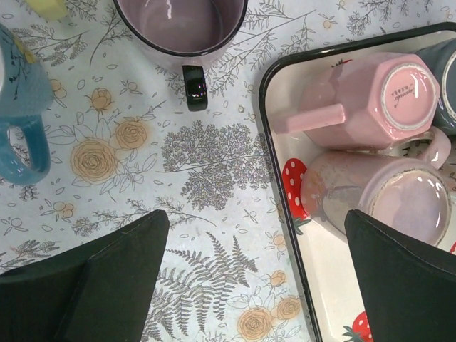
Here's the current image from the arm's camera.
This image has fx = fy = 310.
**Pulling the tray at column 320, row 252 to centre it in the picture: is the trailing edge its right or left side?**
right

**If the camera rolled a half turn around its lens axis, which side of the image would the tray at column 320, row 252 be on, left or right?**
left

